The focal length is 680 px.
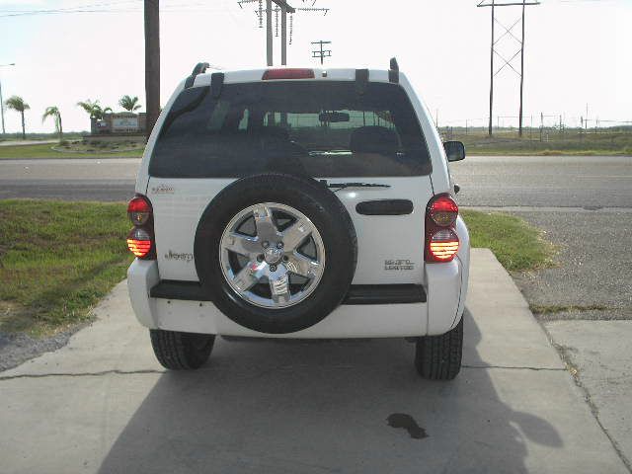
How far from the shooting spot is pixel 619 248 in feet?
26.6

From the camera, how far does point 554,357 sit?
457 cm

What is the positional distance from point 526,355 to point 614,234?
5.14m

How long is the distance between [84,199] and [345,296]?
37.9ft

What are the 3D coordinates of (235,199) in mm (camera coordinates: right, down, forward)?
(-401, -185, 3381)

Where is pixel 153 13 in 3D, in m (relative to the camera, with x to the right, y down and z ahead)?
(-2.92, -4.02, 12.19)

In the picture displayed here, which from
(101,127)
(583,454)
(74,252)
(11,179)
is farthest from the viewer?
(101,127)

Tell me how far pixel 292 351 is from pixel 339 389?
2.70 feet

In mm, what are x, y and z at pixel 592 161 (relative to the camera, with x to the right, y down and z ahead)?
(10286, -2805, 25188)

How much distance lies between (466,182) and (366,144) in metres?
14.3

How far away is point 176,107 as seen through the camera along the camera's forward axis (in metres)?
3.97

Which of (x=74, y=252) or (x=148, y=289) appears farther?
(x=74, y=252)

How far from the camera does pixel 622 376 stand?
4250 millimetres

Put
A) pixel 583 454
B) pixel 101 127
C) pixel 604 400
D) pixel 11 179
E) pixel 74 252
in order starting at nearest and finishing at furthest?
1. pixel 583 454
2. pixel 604 400
3. pixel 74 252
4. pixel 11 179
5. pixel 101 127

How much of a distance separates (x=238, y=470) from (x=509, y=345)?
2.43 metres

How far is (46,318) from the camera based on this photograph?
5.64 m

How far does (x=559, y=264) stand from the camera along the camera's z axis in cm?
735

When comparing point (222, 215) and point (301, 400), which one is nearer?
point (222, 215)

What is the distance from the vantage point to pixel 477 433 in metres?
3.52

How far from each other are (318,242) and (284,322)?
0.44 metres

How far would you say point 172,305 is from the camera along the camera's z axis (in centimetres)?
377

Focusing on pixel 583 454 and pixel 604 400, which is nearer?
pixel 583 454

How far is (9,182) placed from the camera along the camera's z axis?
19.0 m
